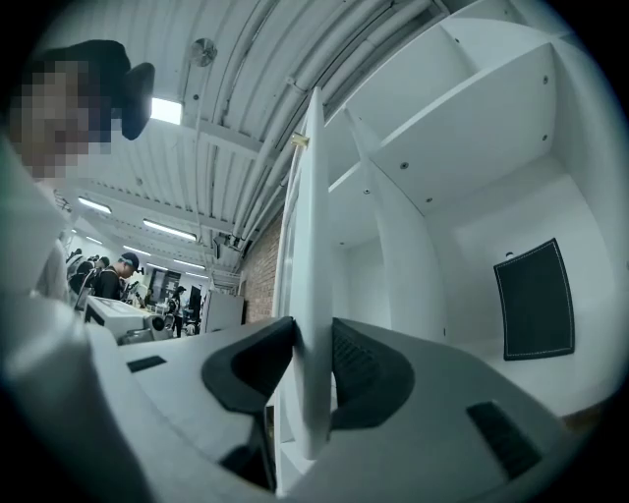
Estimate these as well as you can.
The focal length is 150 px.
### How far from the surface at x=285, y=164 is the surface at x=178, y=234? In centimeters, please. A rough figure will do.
My estimate is 278 cm.

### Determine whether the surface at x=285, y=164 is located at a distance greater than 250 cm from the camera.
Nope

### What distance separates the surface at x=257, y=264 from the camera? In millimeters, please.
Approximately 2053 mm.

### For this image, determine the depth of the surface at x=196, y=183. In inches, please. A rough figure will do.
68 in.

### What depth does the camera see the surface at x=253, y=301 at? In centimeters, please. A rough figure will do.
Depth: 182 cm.

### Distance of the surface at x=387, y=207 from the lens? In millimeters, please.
185 mm, roughly.

